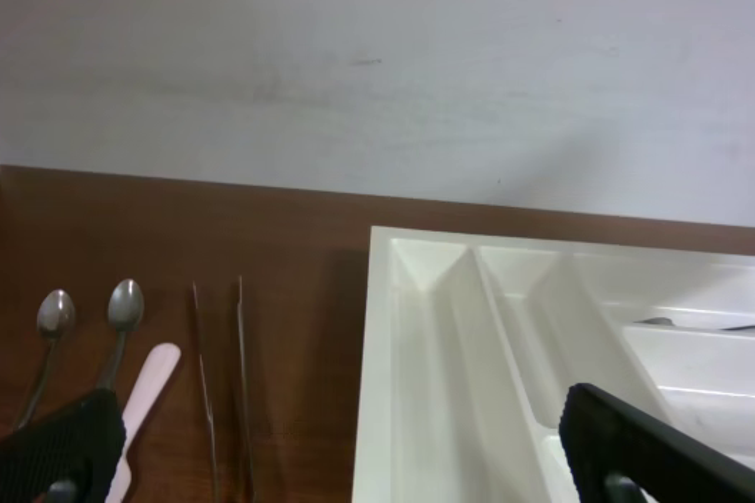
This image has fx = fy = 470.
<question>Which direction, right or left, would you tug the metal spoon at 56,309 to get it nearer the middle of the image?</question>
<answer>Right</answer>
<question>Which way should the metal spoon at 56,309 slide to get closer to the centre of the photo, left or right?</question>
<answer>Right</answer>
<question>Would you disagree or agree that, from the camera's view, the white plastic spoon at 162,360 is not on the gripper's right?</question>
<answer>Agree</answer>
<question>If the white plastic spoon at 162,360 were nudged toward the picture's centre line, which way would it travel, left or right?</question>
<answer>Right</answer>
